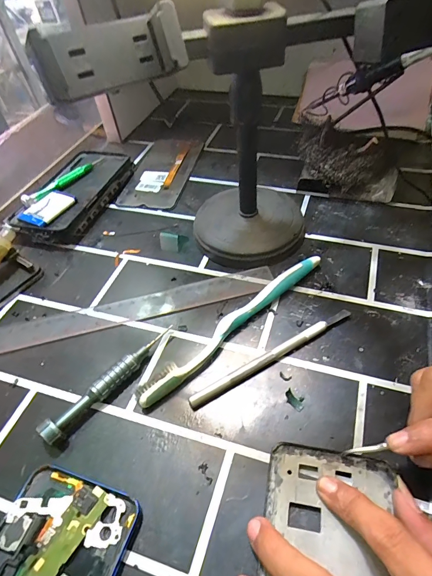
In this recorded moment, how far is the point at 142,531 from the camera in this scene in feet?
0.620

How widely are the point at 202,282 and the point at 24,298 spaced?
0.160 meters

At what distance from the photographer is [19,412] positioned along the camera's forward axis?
247mm

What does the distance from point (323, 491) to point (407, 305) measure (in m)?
0.163

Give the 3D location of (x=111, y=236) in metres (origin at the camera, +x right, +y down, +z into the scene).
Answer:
(-0.107, -0.052, 0.362)

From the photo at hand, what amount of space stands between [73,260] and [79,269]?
0.051 feet

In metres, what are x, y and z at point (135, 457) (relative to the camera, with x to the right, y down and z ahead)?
(-0.051, 0.109, 0.218)

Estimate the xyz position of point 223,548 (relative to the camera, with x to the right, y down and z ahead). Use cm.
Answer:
(0.4, 14.1, 17.9)

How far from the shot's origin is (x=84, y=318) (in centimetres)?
29.3

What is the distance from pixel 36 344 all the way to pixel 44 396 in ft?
0.159

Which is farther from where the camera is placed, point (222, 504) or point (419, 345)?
point (419, 345)

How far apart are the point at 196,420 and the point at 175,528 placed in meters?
0.062

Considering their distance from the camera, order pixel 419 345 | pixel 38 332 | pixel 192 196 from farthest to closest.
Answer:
pixel 192 196 → pixel 38 332 → pixel 419 345

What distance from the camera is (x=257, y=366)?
24.3cm

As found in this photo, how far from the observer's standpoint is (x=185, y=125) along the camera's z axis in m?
0.461

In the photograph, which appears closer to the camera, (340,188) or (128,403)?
(128,403)

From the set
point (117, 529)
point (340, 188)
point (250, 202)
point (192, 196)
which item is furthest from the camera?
point (192, 196)

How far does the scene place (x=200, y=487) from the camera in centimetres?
20.0

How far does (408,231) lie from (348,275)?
0.090 metres

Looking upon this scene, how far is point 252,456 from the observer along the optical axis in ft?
0.686

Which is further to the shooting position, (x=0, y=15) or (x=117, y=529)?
(x=0, y=15)

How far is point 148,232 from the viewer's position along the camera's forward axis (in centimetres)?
36.3

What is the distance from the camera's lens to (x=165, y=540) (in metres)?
0.185
